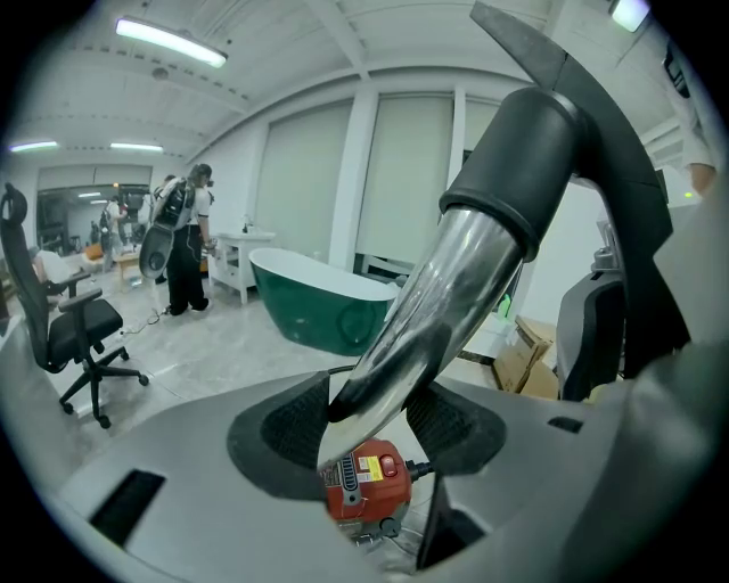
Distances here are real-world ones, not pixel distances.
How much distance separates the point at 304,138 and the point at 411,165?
1428 millimetres

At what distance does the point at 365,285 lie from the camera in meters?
1.521

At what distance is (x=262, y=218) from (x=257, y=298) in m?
1.150

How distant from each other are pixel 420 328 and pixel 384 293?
4.253ft

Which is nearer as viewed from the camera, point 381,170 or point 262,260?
point 262,260

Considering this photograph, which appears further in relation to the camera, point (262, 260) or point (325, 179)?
point (325, 179)

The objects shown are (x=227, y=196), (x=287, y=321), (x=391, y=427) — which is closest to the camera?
(x=391, y=427)

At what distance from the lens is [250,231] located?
1666 mm

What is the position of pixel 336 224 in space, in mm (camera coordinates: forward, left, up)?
(1609, 300, 611)

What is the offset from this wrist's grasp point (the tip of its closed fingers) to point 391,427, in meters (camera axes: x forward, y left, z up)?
(0.635, -0.116, -0.678)

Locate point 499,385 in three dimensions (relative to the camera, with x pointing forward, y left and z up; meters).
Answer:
(1.055, -1.047, -0.780)

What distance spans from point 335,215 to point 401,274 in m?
1.096

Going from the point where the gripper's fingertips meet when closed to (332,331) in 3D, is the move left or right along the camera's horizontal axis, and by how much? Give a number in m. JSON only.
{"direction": "left", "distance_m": 0.257}

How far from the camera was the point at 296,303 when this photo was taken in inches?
43.88

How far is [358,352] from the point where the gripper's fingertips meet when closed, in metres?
1.260

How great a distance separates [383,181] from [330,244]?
2.655 ft

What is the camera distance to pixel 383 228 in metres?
1.623

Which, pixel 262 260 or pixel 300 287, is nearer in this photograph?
pixel 300 287

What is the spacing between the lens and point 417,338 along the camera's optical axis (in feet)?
0.212

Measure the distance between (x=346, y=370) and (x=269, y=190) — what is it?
7.947ft

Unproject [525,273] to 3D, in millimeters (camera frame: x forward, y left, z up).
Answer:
(1189, -1385, 118)

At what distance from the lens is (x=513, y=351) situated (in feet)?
3.285

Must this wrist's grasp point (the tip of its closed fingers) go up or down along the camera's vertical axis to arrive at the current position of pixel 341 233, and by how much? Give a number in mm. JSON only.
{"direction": "up", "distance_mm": 571}

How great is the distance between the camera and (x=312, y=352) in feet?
4.033

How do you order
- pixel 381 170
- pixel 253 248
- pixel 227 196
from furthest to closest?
1. pixel 227 196
2. pixel 253 248
3. pixel 381 170

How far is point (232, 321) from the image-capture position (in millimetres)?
1357

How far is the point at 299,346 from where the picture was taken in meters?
1.255
